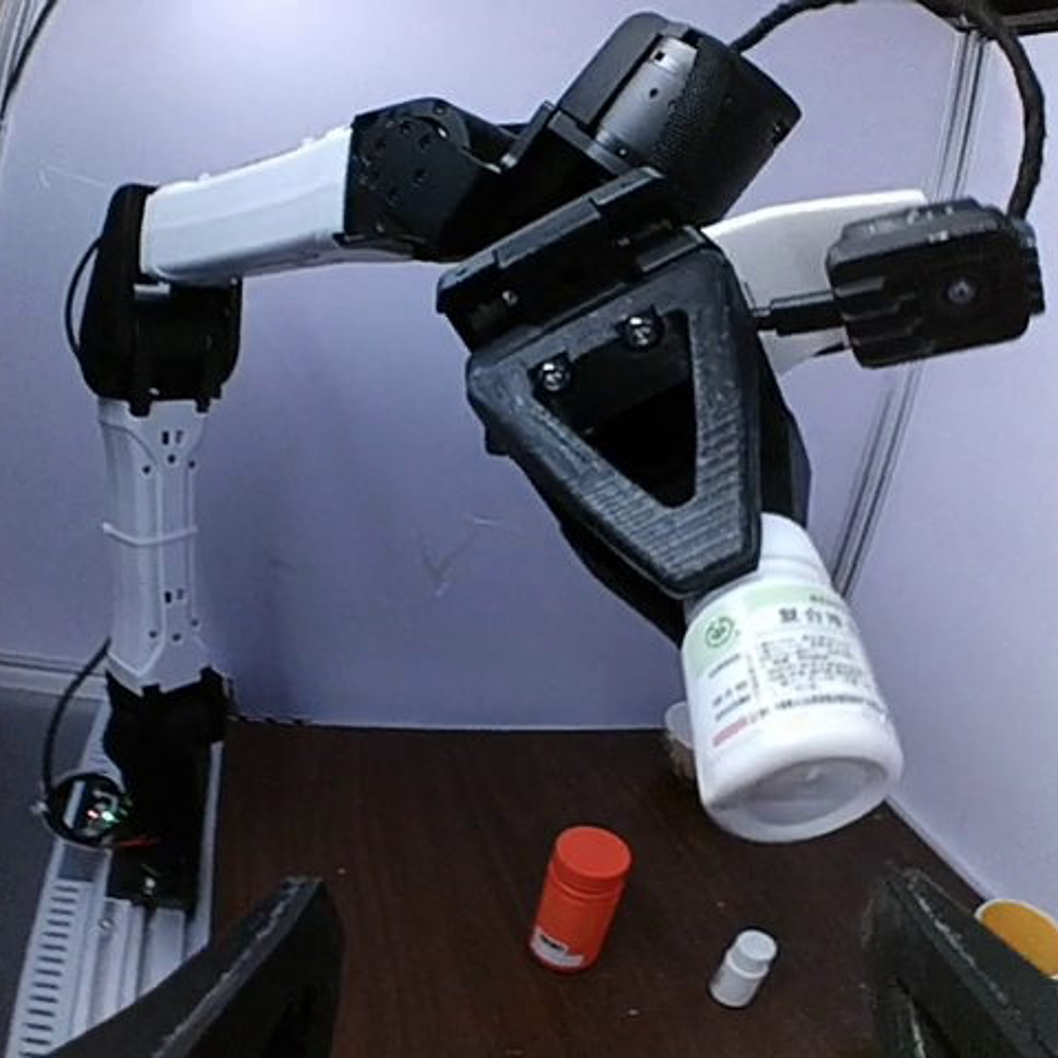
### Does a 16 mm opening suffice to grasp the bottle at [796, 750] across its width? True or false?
false

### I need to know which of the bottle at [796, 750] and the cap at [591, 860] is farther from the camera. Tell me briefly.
Looks like the cap.

